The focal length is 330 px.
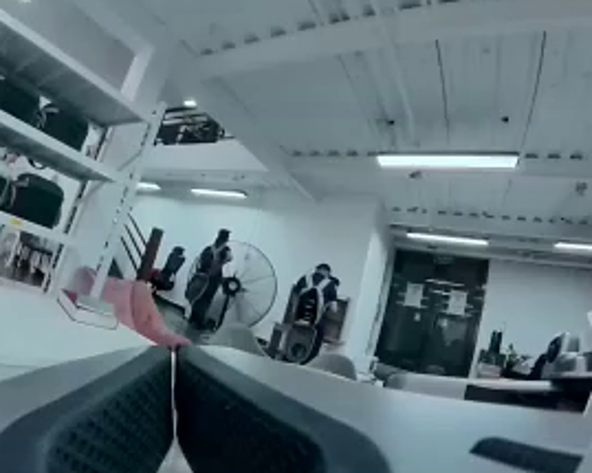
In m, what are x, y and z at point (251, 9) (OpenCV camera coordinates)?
(-0.229, -1.680, 2.160)

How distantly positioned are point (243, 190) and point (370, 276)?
264.5 cm

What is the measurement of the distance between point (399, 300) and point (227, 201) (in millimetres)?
4249

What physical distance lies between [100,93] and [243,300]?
2.305m

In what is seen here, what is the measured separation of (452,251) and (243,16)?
21.525 ft

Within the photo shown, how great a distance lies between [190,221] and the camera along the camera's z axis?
632.5cm

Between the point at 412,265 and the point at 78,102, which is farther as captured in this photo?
the point at 412,265

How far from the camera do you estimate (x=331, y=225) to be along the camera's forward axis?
5.630 metres

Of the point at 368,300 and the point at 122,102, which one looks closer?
the point at 122,102

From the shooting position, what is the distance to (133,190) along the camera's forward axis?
1.808m

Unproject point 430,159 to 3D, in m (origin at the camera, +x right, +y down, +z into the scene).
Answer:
(1.272, -0.677, 3.172)

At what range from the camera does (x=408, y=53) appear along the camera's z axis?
2442mm

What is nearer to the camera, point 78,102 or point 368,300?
point 78,102

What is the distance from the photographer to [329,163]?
14.879 feet

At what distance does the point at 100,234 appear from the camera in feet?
7.034

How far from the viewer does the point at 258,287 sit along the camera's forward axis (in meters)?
3.316

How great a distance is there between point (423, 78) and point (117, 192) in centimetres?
266.1

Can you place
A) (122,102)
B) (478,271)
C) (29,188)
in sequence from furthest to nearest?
(478,271), (122,102), (29,188)

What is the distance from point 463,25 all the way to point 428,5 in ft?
0.890

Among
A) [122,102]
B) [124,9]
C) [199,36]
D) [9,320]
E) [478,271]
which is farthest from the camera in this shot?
[478,271]

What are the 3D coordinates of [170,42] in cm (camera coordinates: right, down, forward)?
(-99.5, -168.1, 243.0)

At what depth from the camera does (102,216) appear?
2.145 metres

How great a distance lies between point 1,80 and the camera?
41.12 inches
